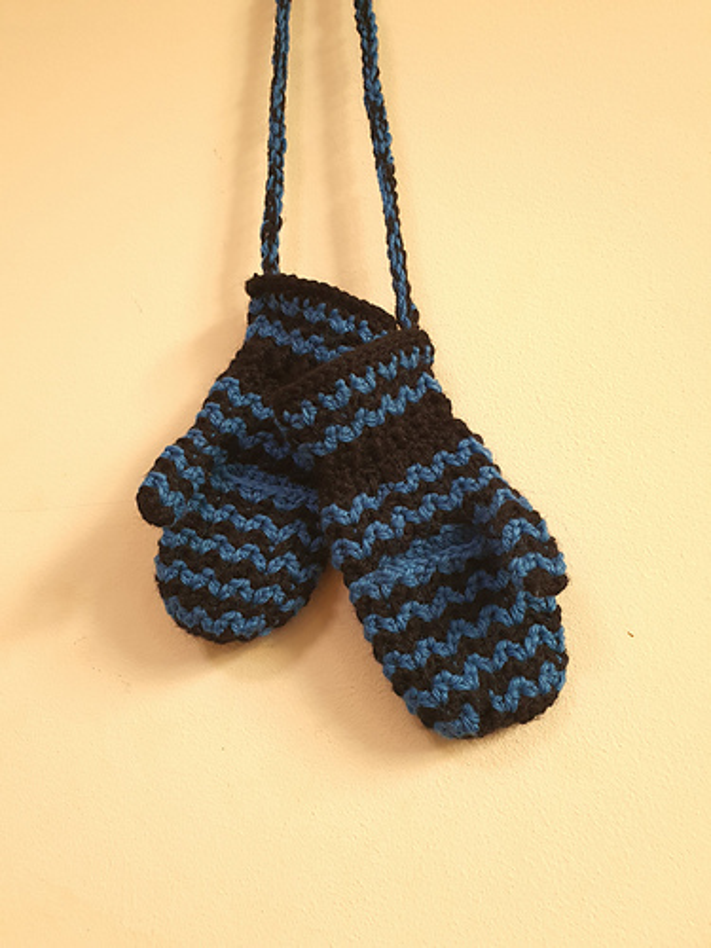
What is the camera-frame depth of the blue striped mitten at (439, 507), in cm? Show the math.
Edge pixels: (343, 353), (527, 721)
Actual size parallel to the image plane ≈ 17.3 cm
Size in the image = √((527 − 343)² + (721 − 353)²) = 411 px
Focal length ≈ 710 px
Depth = focal length × actual size ÷ size in the image = 710 × 17.3 ÷ 411 = 29.9 cm
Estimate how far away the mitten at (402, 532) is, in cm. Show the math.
Edge pixels: (343, 353), (528, 722)
Actual size parallel to the image plane ≈ 17.4 cm
Size in the image = √((528 − 343)² + (722 − 353)²) = 413 px
Depth = focal length × actual size ÷ size in the image = 710 × 17.4 ÷ 413 = 29.9 cm
